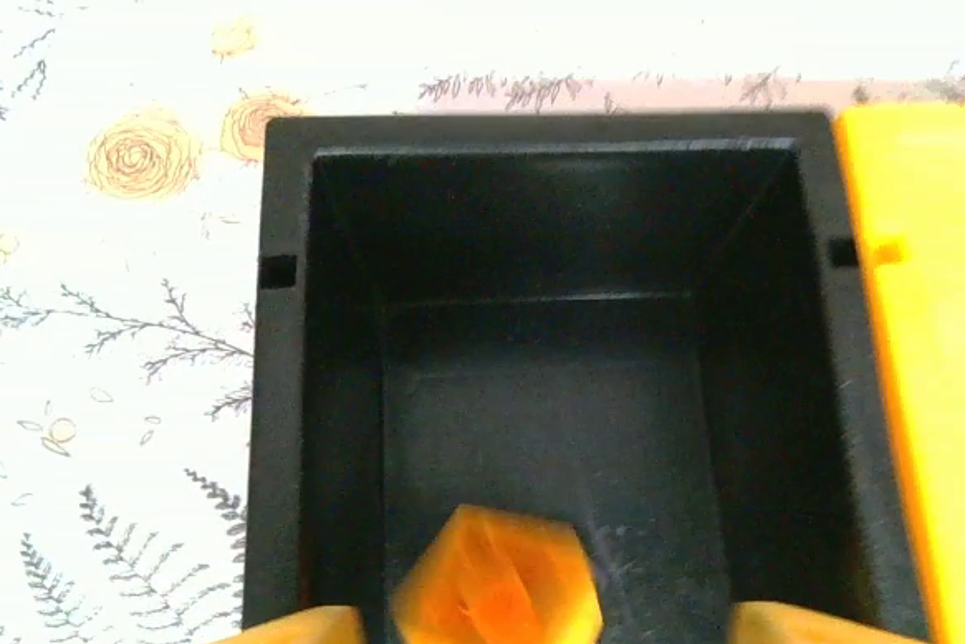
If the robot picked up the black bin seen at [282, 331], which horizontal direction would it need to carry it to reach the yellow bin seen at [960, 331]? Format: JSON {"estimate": "right"}
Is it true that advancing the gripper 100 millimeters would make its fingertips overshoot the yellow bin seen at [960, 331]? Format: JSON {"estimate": true}
